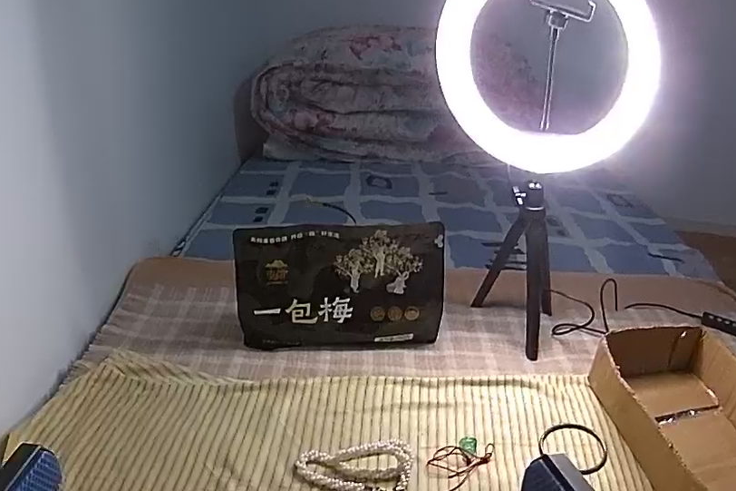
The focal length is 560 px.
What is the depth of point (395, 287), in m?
0.626
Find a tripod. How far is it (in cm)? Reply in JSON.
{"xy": [527, 222], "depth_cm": 60.5}
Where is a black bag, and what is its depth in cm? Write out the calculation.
Pixel: (311, 284)
Opposite edges: (237, 288), (443, 282)
Size in the image = √((443 - 237)² + (288 - 282)²) = 206 px
Actual size ≈ 23.5 cm
Depth = focal length · actual size / size in the image = 560 · 23.5 / 206 = 63.9 cm
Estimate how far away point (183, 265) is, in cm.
82.6
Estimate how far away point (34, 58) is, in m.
0.518
